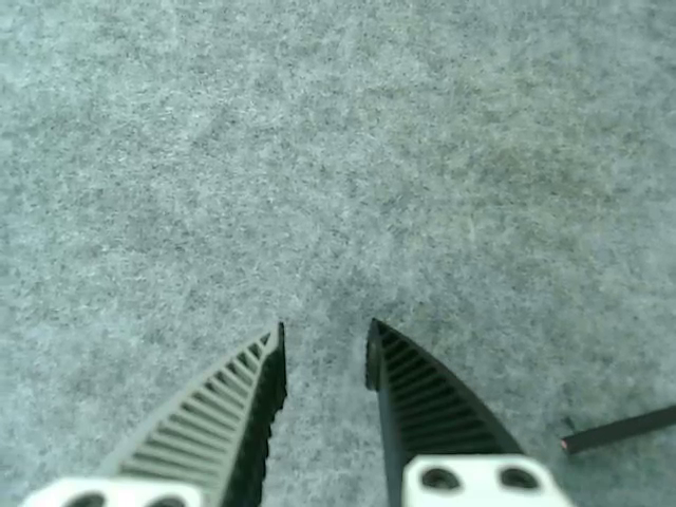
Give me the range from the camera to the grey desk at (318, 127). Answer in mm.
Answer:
Depth: 175 mm.
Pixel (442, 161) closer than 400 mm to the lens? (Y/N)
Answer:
Y.
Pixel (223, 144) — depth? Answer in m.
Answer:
Pixel (223, 144) sits about 0.174 m away.
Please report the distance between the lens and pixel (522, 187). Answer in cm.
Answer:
The camera is 17.2 cm from pixel (522, 187).
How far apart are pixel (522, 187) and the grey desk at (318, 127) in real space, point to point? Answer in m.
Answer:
They're about 0.077 m apart.
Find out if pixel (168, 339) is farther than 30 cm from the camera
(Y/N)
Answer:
N.
